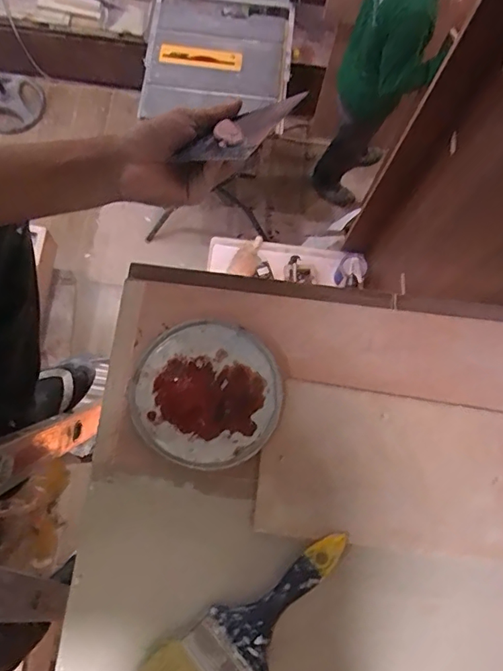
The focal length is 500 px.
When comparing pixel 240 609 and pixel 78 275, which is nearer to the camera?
pixel 240 609

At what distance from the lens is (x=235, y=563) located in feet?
1.564

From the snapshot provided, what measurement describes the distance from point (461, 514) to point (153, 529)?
0.302 meters

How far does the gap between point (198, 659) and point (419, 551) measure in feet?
0.739

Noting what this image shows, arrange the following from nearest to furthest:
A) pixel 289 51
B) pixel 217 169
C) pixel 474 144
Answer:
1. pixel 217 169
2. pixel 474 144
3. pixel 289 51

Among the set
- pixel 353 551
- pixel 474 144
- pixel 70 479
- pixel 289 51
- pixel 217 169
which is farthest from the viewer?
pixel 70 479

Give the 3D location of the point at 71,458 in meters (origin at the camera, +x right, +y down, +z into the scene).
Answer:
(-0.858, 0.587, 2.347)

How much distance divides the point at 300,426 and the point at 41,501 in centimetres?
214.6

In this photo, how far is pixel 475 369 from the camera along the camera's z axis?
53.8 centimetres

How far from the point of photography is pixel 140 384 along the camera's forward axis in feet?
1.682

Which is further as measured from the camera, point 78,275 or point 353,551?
point 78,275

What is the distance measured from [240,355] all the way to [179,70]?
1.573 m

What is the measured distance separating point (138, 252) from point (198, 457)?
2.090m

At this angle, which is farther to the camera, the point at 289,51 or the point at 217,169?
the point at 289,51

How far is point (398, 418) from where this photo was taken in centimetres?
51.9

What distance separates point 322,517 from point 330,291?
0.240 m

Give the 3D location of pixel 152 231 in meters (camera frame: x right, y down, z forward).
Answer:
(-0.487, -0.514, 2.439)

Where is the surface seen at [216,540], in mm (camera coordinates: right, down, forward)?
(-34, 200, 486)

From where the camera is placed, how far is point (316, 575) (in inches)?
17.75

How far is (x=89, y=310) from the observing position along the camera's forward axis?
2407 millimetres

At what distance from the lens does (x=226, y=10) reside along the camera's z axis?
1.966 metres

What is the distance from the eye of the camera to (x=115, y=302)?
2404mm

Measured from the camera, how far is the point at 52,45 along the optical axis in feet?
6.853
